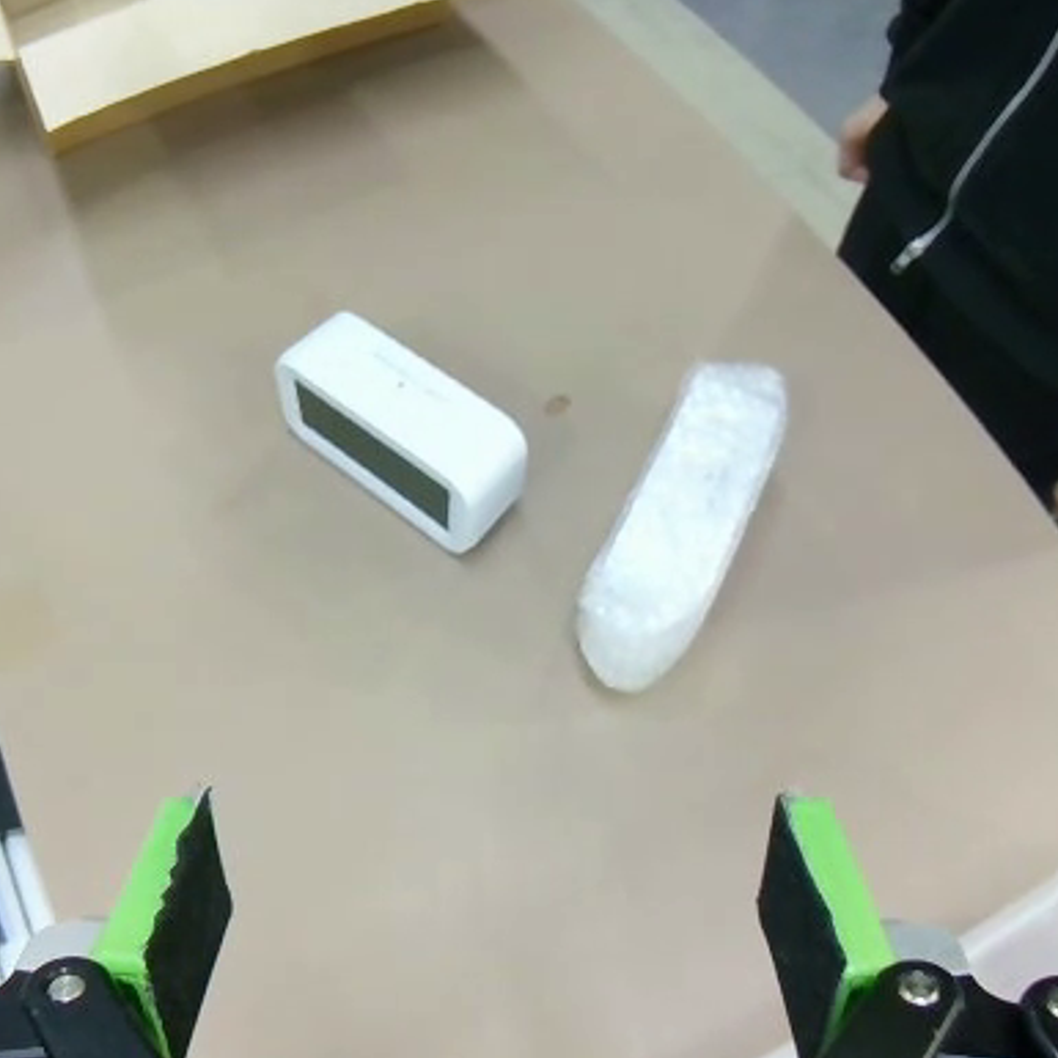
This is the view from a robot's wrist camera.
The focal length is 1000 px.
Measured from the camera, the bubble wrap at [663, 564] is 432 millimetres away.
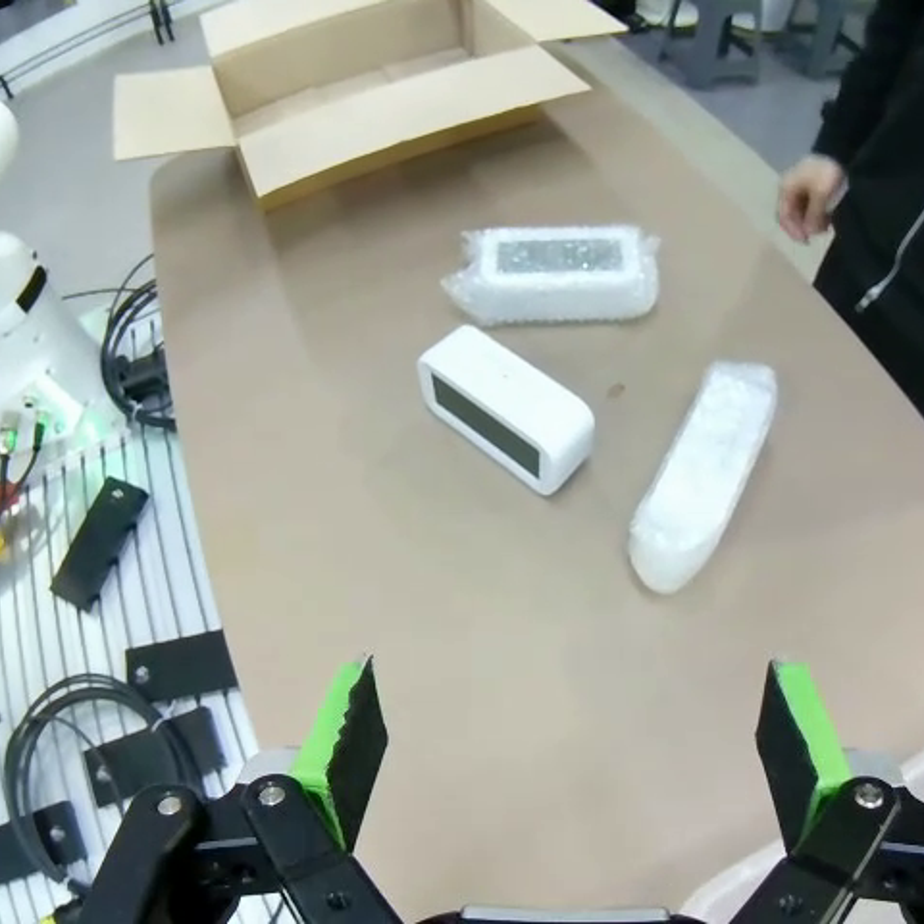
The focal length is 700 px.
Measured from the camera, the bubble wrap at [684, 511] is 428 millimetres away.
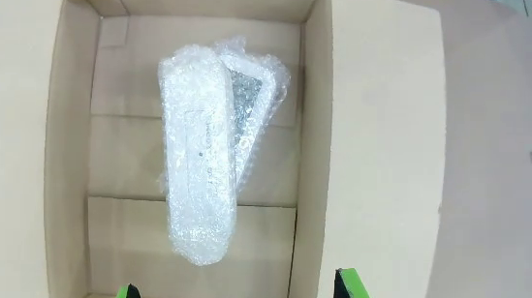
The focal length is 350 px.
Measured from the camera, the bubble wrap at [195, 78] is 257 millimetres away.
